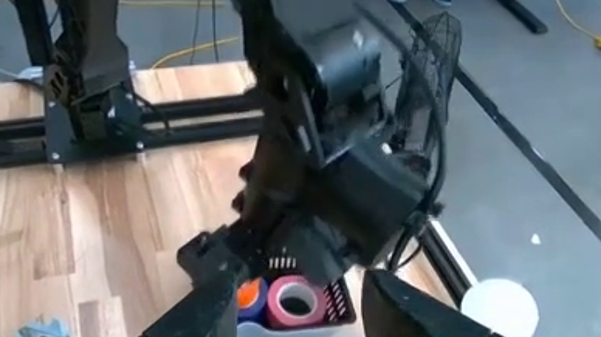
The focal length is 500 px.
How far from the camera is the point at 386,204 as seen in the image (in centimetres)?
32.3

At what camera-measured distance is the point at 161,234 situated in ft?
1.93

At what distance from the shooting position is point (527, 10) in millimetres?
3041

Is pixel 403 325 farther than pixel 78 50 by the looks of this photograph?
No

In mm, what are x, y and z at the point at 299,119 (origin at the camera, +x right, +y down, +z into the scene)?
(-1, -30, 314)

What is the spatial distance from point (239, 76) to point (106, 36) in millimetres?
315

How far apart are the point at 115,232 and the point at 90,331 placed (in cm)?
12.8

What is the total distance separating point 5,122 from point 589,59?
2.94m

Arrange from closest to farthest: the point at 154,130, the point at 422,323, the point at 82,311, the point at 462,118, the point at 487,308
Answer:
the point at 422,323
the point at 487,308
the point at 82,311
the point at 154,130
the point at 462,118

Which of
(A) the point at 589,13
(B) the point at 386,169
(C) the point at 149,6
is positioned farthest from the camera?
(A) the point at 589,13

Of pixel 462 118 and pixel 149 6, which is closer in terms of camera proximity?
pixel 462 118

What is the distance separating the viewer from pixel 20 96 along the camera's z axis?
716 mm

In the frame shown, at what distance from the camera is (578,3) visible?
3295 millimetres

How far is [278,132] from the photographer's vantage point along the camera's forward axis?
0.34 m

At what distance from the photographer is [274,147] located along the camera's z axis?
35.6cm

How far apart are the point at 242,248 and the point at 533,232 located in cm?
170.2

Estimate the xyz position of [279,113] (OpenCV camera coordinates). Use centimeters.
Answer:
(-1.4, -3.4, 32.2)

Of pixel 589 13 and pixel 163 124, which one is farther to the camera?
pixel 589 13

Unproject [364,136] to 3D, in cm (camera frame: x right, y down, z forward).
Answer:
(4.2, -2.1, 34.3)

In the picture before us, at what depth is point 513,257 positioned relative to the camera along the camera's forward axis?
1763 millimetres

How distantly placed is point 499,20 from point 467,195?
1482 mm

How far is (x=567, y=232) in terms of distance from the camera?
6.193ft

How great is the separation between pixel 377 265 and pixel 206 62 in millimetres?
2035
